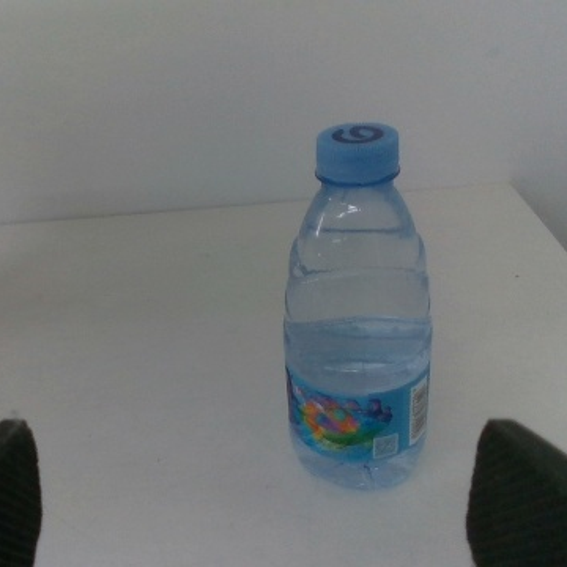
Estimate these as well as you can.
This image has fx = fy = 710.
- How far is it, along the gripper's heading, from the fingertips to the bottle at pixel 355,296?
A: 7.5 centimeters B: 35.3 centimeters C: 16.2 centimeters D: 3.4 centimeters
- C: 16.2 centimeters
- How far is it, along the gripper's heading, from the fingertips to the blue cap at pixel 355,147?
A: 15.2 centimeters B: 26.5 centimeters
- A: 15.2 centimeters
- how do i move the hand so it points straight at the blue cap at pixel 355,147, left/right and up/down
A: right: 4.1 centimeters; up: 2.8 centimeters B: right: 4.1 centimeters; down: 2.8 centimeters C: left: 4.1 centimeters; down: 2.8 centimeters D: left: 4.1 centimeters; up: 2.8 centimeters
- A: right: 4.1 centimeters; up: 2.8 centimeters
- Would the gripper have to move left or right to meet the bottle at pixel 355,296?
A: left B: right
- B: right
